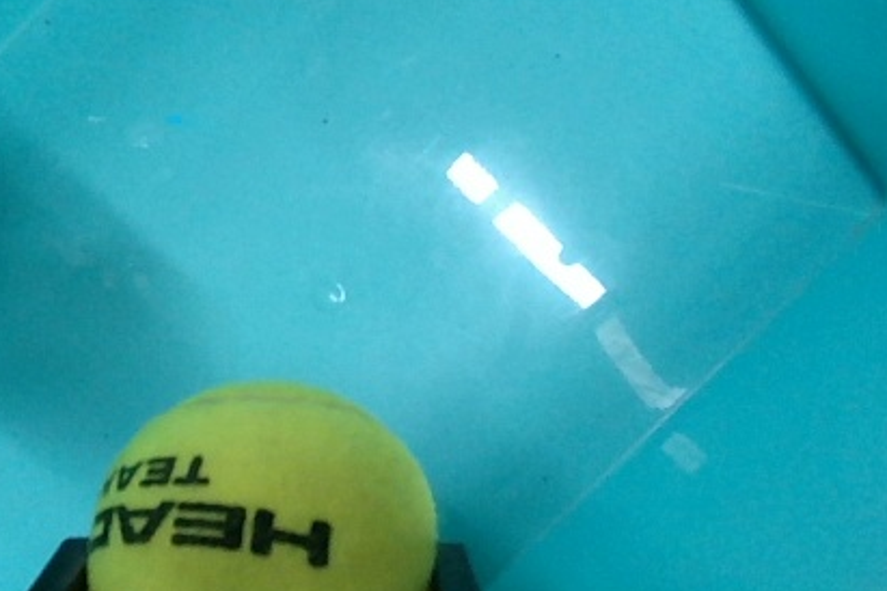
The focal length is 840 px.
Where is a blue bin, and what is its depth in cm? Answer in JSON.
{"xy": [542, 108], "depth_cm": 24.1}
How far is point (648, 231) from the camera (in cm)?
25.4
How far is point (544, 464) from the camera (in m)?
0.27
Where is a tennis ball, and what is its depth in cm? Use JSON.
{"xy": [264, 533], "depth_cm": 12.5}
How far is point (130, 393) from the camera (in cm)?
24.0
